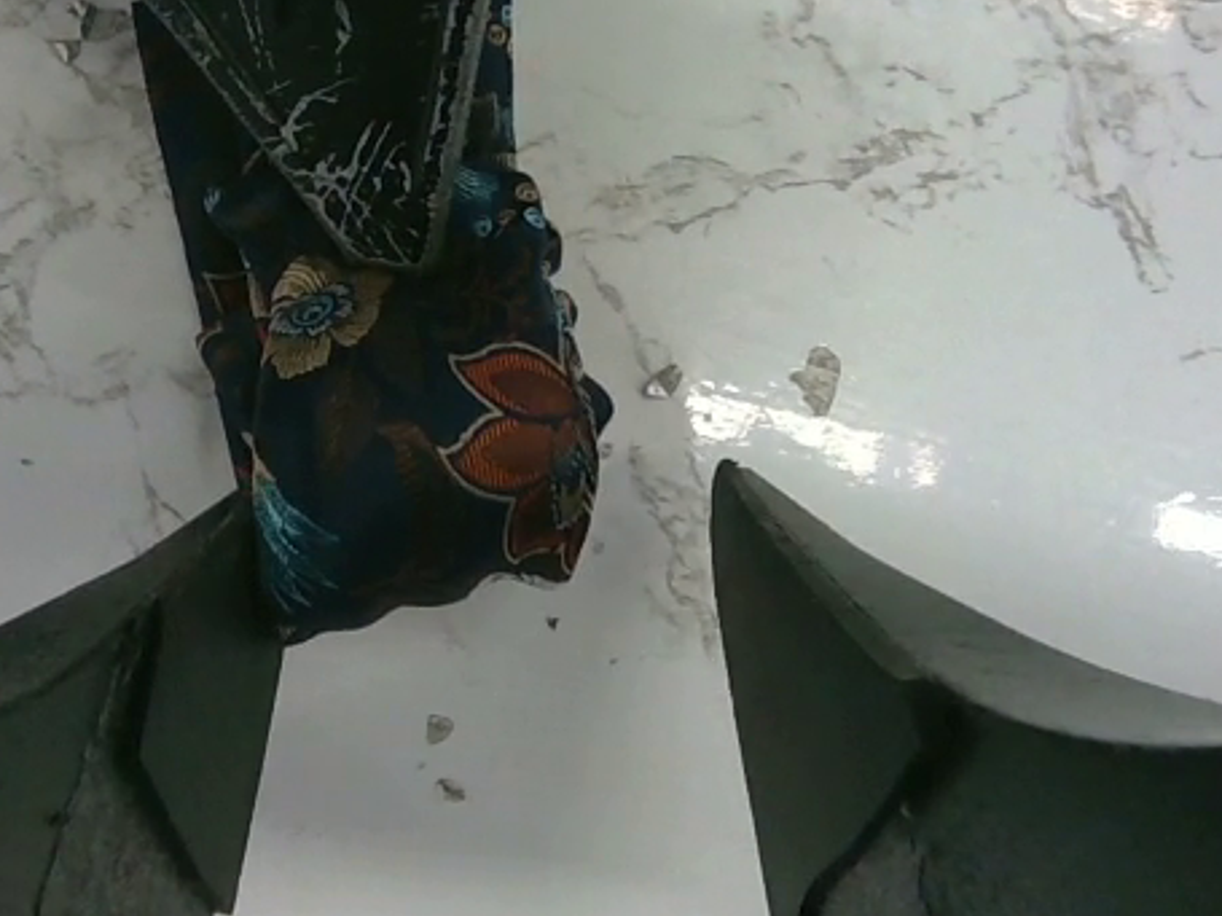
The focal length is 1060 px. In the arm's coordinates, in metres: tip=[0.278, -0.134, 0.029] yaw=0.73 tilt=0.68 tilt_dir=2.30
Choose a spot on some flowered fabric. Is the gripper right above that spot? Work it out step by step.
Flowered fabric: at (417, 420)
Where the gripper would land: (500, 495)
Offset right in the image ≈ -0.009 m
Offset up in the image ≈ 0.016 m
Image right, in the arm's axes = (cos(yaw), sin(yaw)) = (cos(0.73), sin(0.73)) = (0.745, 0.667)
Image up, in the arm's axes = (-sin(yaw), cos(yaw)) = (-0.667, 0.745)
Move = offset right × image right + offset up × image up = -0.009 × (0.745, 0.667) + 0.016 × (-0.667, 0.745) = (-0.017, 0.006) m
New position = tip + move = (0.278, -0.134) + (-0.017, 0.006) = (0.261, -0.128) m
Distance to move = √((-0.017)² + 0.006²) = 0.018 m
Lined up (within 0.02 m)? 0.018 < 0.02, so yes
